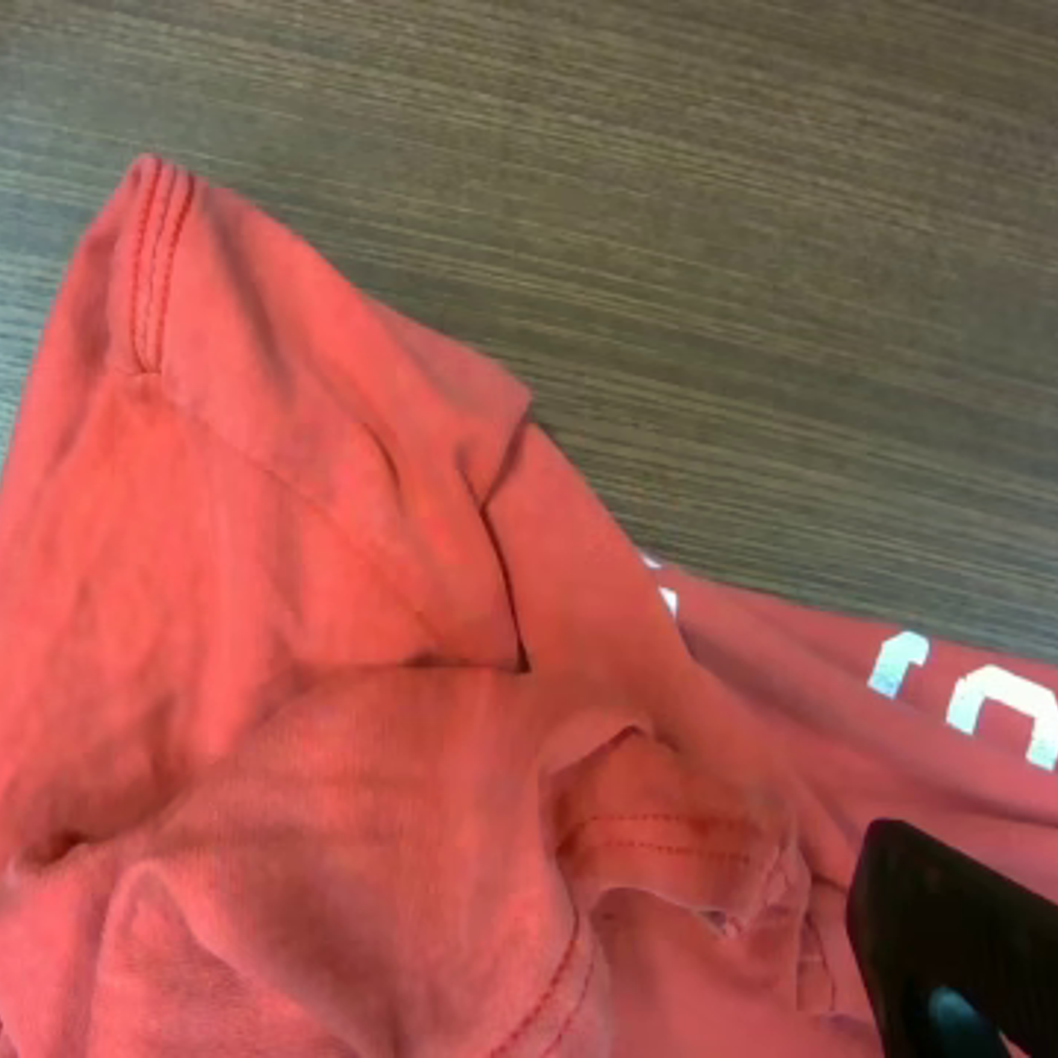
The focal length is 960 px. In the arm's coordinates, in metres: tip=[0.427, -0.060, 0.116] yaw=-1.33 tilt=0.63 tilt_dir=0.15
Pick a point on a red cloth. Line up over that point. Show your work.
Red cloth: pixel (257, 656)
Spot straight below the gripper: (354, 772)
Gap right in the picture ≈ -0.020 m
Gap up in the picture ≈ 0.024 m
Picture right, in the arm's axes = (cos(yaw), sin(yaw)) = (cos(-1.33), sin(-1.33)) = (0.238, -0.971)
Picture up, in the arm's axes = (-sin(yaw), cos(yaw)) = (0.971, 0.238)
Move = gap right × picture right + gap up × picture up = -0.020 × (0.238, -0.971) + 0.024 × (0.971, 0.238) = (0.019, 0.025) m
New position = tip + move = (0.427, -0.060) + (0.019, 0.025) = (0.446, -0.035) m
Length of the move = √(0.019² + 0.025²) = 0.031 m
Lined up to begin with (within 0.02 m)? 0.031 ≥ 0.02, so no
